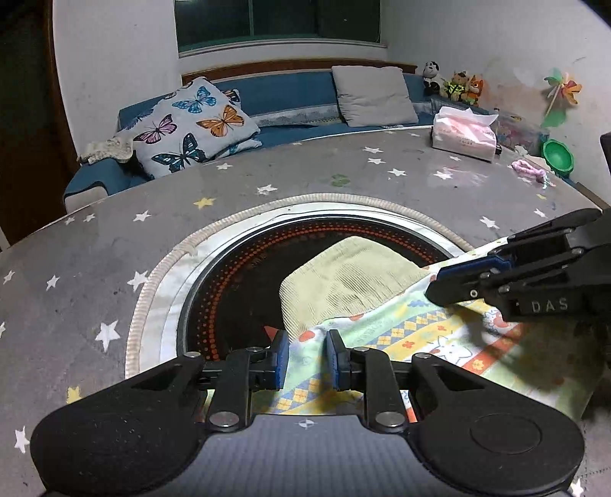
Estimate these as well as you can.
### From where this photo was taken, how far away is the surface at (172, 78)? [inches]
50.9

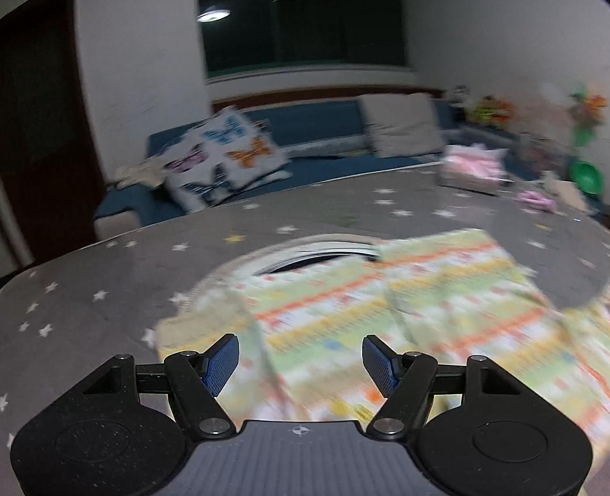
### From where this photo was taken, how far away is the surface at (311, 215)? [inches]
17.7

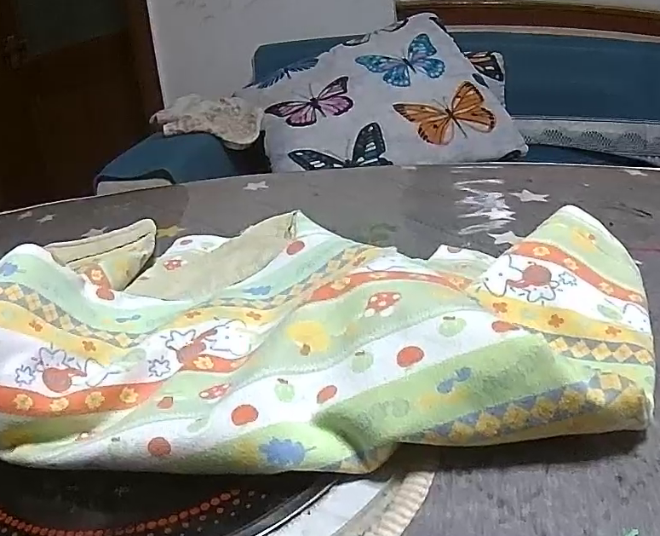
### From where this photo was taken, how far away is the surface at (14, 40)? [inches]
86.0

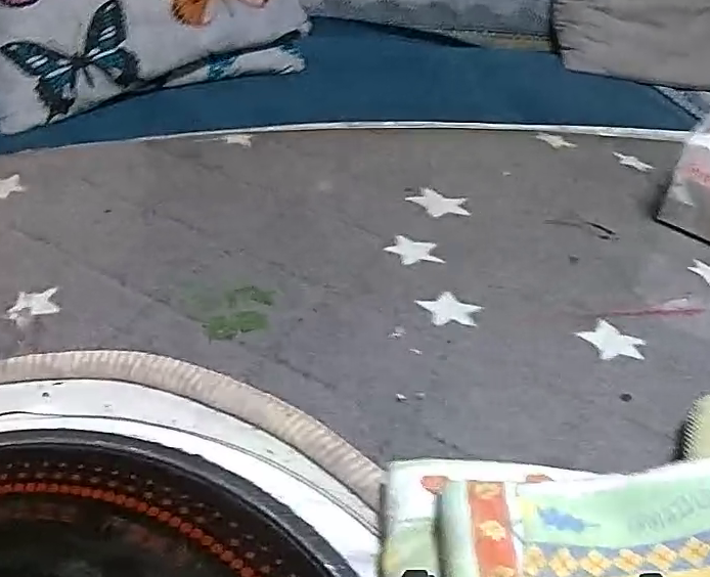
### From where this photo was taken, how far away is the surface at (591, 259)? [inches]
14.6

